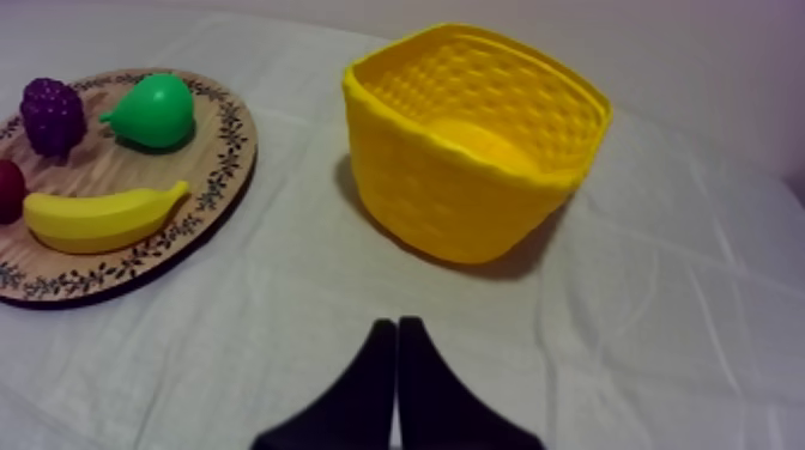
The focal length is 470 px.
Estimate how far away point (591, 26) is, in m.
0.537
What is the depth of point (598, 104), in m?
0.382
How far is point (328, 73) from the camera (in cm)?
49.8
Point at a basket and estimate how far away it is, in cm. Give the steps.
Position in the image: (457, 198)
Opposite edges: (343, 83), (568, 195)
Size in pixels = √((568 − 343)² + (195 − 83)²) = 251 px
Real size ≈ 16.1 cm
Depth = focal length × real size ÷ size in pixels = 470 × 16.1 ÷ 251 = 30.1 cm
